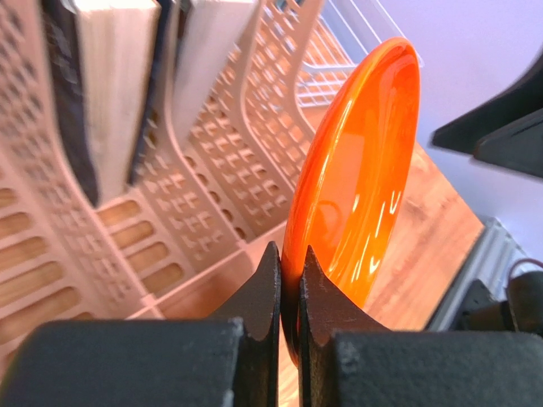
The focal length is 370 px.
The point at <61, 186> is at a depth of 10.3 inches.
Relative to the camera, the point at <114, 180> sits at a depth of 11.9 inches.
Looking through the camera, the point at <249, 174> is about 16.5 inches away.
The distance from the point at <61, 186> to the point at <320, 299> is 9.3 inches.
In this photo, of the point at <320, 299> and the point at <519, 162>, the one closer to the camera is the point at <320, 299>.
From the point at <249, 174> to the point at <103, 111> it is 8.5 inches.
